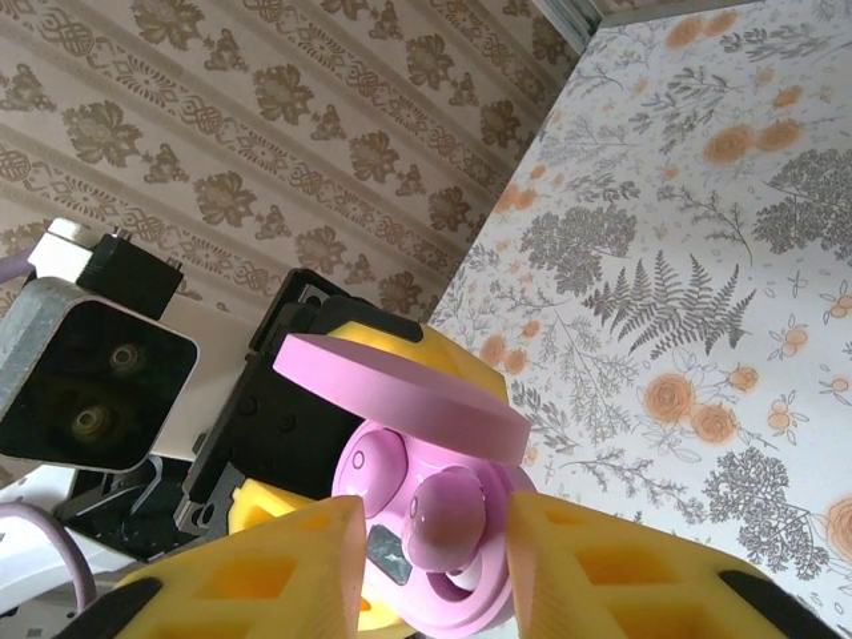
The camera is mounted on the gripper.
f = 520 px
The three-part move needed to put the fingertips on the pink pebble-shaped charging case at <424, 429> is 0.1in left, 0.9in up and 0.1in back.
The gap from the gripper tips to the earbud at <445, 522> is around 0.2in.
